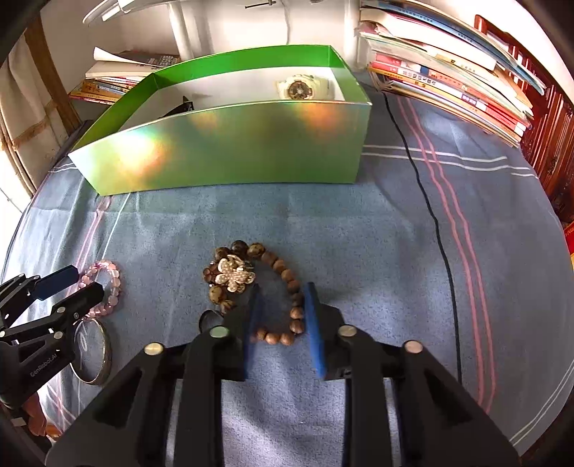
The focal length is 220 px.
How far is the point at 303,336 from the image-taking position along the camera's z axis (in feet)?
0.380

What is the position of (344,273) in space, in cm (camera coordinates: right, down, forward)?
(3.8, 2.5, 13.3)

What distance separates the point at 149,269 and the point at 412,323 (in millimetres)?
186

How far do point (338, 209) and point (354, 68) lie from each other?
1.220ft

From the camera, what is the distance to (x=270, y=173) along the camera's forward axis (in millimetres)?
164

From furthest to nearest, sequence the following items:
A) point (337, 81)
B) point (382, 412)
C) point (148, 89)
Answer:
point (148, 89)
point (337, 81)
point (382, 412)

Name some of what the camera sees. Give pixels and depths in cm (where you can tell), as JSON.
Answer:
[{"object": "brown bead bracelet", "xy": [283, 298]}, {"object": "rhinestone flower charm", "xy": [235, 275], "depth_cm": 12.6}, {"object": "cream-coloured watch", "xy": [301, 88], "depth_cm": 21.7}, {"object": "black cable", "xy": [436, 222]}]

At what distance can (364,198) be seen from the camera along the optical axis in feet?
0.531

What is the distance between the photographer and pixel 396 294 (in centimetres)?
12.2

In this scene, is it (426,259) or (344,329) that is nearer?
(344,329)

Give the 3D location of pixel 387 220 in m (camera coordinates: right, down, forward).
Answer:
(0.077, -0.010, 0.150)

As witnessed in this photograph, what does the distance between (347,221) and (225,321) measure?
106 mm

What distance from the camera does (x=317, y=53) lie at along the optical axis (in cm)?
22.0

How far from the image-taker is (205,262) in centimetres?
14.4

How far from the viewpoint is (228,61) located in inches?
9.11

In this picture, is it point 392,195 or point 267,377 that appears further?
point 392,195

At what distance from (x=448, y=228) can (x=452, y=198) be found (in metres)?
0.039

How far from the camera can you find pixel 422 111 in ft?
0.700
